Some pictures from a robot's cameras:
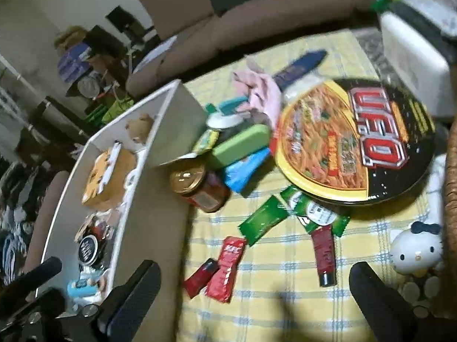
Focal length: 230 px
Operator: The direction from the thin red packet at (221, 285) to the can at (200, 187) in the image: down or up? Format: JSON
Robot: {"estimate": "up"}
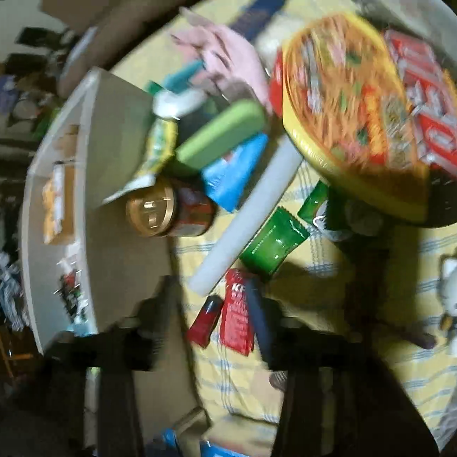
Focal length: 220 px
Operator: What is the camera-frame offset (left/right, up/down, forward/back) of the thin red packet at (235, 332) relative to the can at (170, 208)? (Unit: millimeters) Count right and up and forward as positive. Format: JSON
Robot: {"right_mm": 50, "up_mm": -104, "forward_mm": 18}
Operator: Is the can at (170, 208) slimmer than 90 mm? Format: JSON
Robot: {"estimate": true}
